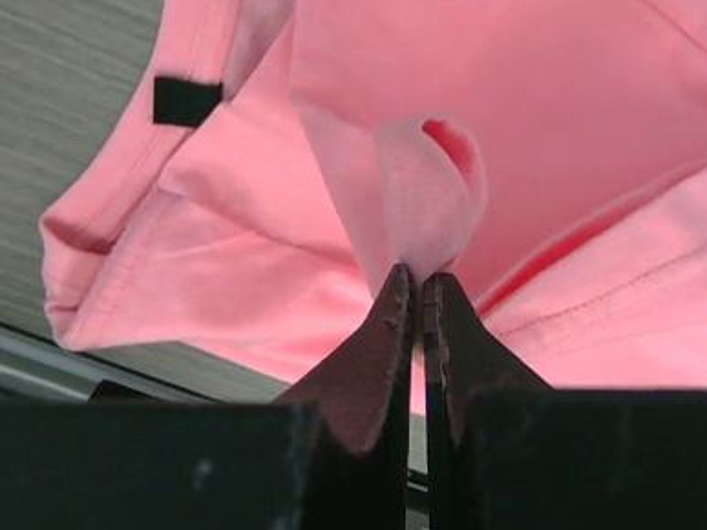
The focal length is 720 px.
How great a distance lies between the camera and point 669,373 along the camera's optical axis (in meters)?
0.266

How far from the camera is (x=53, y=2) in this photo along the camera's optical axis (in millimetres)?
229

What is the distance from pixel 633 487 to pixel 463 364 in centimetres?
6.4

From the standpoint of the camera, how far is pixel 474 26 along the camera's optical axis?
0.214 metres

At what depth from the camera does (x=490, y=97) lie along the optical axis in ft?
0.732

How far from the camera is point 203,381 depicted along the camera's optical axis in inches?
11.70

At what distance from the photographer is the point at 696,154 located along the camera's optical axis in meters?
0.220

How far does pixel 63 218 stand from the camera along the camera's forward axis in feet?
0.873

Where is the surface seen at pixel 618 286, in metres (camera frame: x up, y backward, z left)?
(-0.007, -0.217, -0.082)

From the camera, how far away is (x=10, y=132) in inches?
9.96

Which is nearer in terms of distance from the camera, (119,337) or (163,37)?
(163,37)

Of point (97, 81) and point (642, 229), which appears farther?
point (97, 81)

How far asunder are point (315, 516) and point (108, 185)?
0.239m

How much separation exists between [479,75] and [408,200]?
0.236 feet

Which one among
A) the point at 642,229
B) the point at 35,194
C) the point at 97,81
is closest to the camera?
the point at 642,229

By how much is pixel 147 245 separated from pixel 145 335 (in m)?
0.030

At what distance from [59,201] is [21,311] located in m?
0.053

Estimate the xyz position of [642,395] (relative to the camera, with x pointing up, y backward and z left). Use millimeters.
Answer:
(-6, -34, -14)

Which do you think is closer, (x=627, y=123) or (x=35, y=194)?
(x=627, y=123)

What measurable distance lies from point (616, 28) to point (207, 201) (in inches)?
5.82

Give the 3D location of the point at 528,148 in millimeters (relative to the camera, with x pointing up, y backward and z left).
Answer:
(38, -228, -57)

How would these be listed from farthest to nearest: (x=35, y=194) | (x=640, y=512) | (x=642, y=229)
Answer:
(x=35, y=194)
(x=642, y=229)
(x=640, y=512)

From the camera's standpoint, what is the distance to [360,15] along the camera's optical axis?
217 mm
